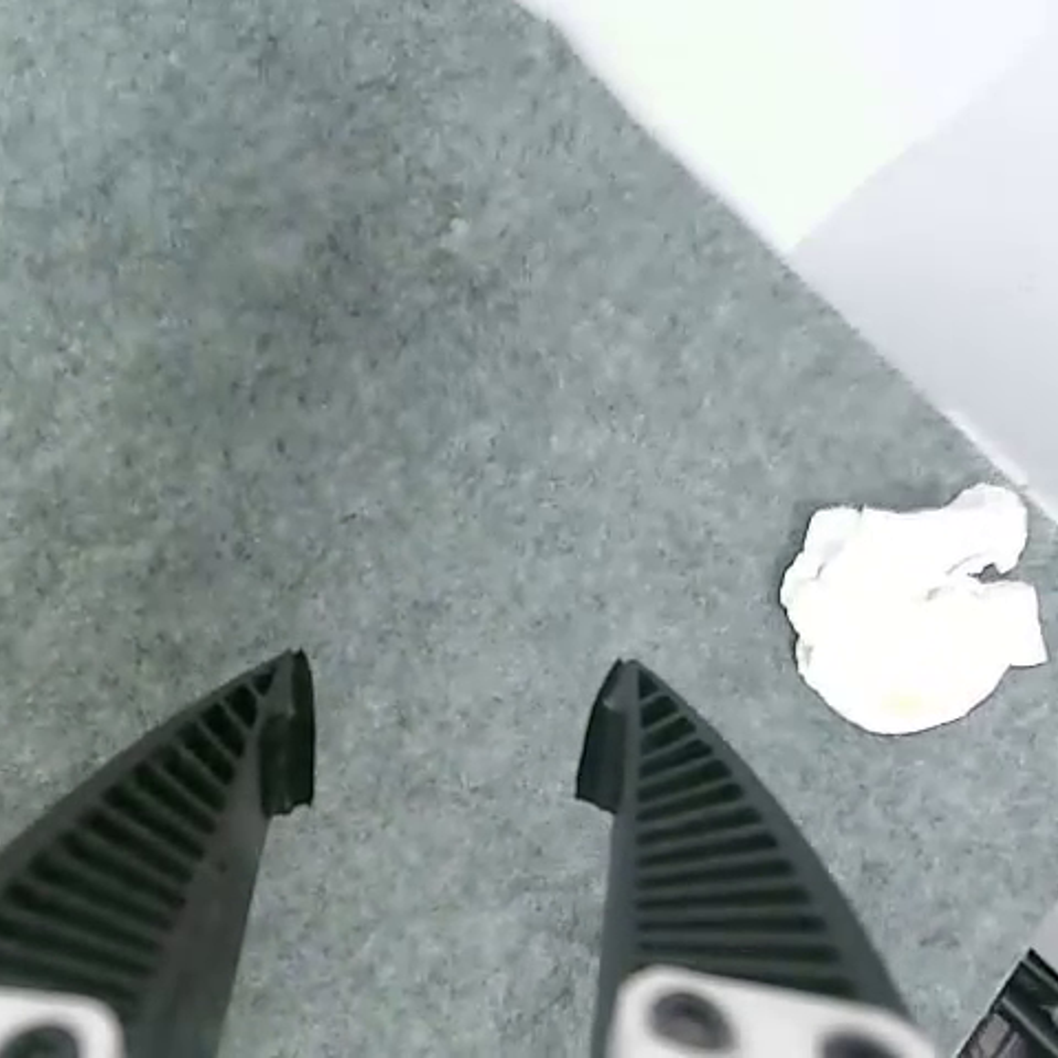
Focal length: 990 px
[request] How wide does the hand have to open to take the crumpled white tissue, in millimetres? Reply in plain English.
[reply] It's about 74 mm across.
